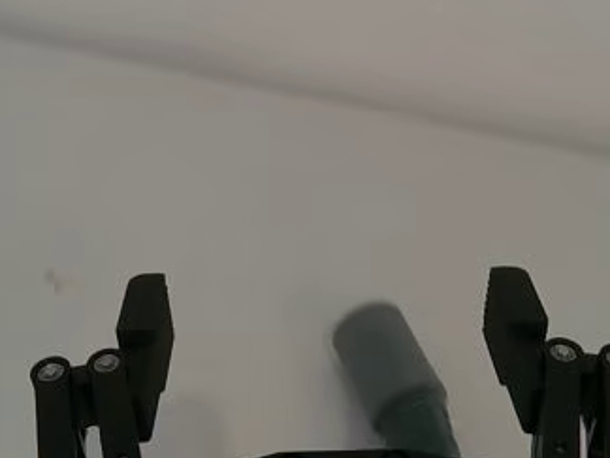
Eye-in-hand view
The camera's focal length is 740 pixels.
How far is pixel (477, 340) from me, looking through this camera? It's roughly 31.1 cm from the lens.
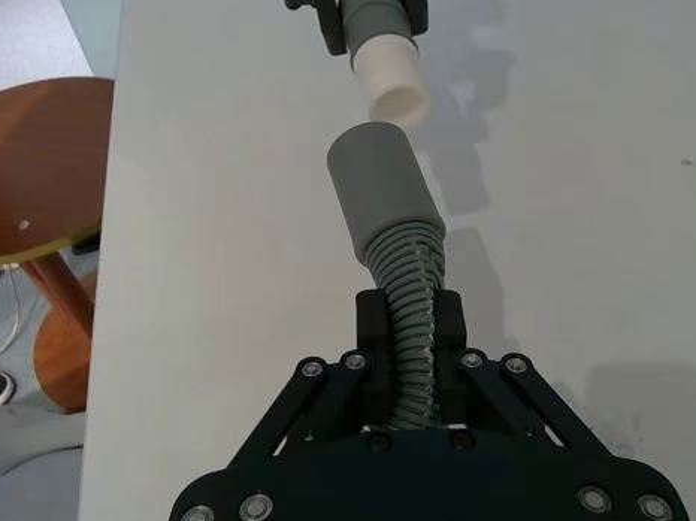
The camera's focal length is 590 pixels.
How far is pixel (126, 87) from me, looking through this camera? It's roughly 38.9 cm from the lens.
